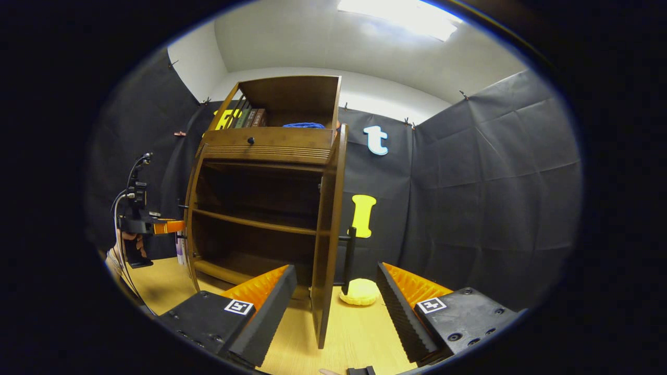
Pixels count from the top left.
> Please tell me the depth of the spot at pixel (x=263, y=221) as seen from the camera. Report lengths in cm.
around 57 cm
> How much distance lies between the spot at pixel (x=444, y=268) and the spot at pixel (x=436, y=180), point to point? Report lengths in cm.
around 62 cm
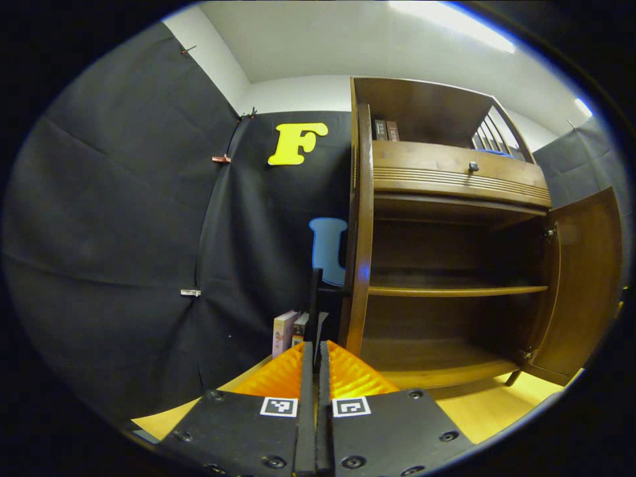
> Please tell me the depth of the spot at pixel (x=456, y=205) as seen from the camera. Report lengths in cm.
around 41 cm
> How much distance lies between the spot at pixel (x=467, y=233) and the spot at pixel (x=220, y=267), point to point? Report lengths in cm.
around 105 cm
